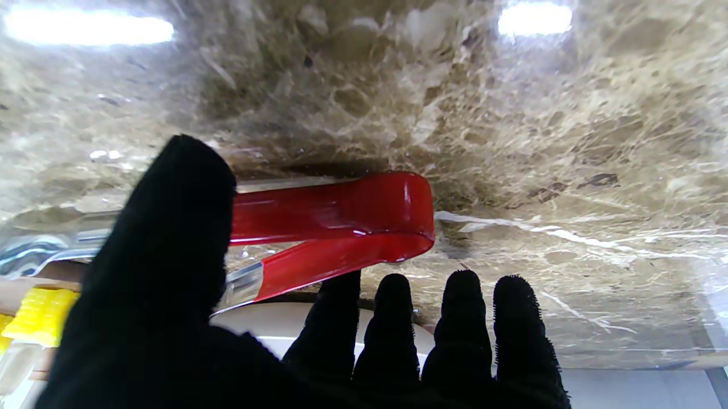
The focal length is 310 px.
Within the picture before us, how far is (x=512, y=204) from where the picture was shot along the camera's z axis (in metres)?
0.134

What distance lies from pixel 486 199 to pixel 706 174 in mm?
79

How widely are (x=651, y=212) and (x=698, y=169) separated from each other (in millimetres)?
28

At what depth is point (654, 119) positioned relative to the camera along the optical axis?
94 millimetres

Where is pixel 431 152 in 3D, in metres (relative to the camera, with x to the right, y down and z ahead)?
(0.024, -0.019, 0.111)

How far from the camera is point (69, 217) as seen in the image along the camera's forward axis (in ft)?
0.538

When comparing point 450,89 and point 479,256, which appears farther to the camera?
point 479,256

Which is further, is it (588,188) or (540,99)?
(588,188)

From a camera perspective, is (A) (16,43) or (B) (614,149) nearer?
(A) (16,43)

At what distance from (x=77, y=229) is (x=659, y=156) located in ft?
0.880

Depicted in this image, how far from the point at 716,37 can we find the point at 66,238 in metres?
0.278

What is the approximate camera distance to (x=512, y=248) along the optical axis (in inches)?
6.61

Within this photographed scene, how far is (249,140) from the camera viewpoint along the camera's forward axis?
111mm

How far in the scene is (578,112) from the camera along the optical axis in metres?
0.094

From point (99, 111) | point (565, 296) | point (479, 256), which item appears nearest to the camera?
point (99, 111)

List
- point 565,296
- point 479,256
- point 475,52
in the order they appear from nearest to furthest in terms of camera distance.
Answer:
1. point 475,52
2. point 479,256
3. point 565,296

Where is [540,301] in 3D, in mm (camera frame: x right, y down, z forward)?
(135, 74, 234)

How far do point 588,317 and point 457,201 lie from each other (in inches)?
8.79

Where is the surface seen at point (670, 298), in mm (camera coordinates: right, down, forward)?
(221, 68, 216)

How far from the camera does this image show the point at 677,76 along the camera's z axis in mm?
82

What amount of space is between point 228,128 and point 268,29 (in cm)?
4.0

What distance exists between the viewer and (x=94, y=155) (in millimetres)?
121

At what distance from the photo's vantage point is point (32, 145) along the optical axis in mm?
119
